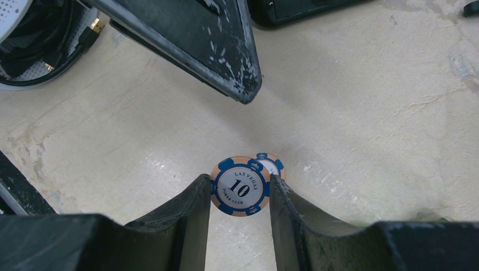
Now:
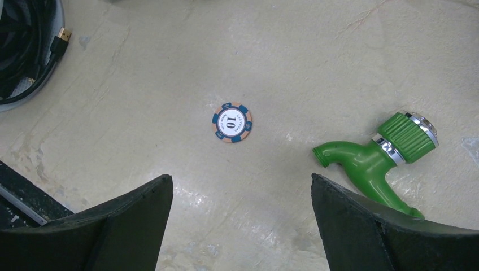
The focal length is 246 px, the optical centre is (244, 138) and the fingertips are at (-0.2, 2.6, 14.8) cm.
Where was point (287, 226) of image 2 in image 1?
out of view
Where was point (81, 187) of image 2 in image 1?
[80, 197]
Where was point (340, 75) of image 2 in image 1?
[389, 156]
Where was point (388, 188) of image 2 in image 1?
out of view
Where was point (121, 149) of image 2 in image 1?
[134, 169]
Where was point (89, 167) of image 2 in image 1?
[94, 178]
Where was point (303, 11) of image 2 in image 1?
[367, 75]
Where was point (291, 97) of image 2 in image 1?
[332, 165]
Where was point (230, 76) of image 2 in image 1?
[273, 124]
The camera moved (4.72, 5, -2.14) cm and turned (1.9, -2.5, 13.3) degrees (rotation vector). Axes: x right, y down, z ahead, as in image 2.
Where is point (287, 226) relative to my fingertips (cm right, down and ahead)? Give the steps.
Match in image 1: out of view, so can't triangulate
Depth ≈ 22.8 cm
Right of the camera = (x - centre x) · depth / focal length = (287 - 244) · 22.8 / 246 = 4.0 cm
Down from the camera = (y - centre y) · depth / focal length = (226 - 138) · 22.8 / 246 = 8.2 cm
From the fingertips = (right, down, depth) - fingertips = (4.0, 8.2, 22.8) - (-0.2, 2.6, 14.8) = (4.2, 5.6, 8.0) cm
Would closing now pinch that exact spot? no
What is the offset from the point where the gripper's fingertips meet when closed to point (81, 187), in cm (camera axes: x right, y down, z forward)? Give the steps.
Match in image 1: (80, 197)
Lens distortion: small
With the camera's turn undone = (80, 197) rotated by (-1.9, 2.5, -13.3) degrees = (112, 238)
Parallax in y = 238 - 187 = 51 px
Pixels from centre = 238 - 138 = 100 px
Depth = (focal length · move down - pixels from centre · move ahead) / parallax = (246 · 5 - 100 · (-2.14)) / 51 = (1230 - (-214)) / 51 = 1444 / 51 = 28.3 cm
Right of the camera ≈ -19.0 cm
Down from the camera ≈ 5.6 cm
From the fingertips = (right, down, depth) - fingertips = (-19.0, 5.6, 28.3) - (-0.2, 2.6, 14.8) = (-18.8, 3.0, 13.5) cm
Would closing now pinch that exact spot? no
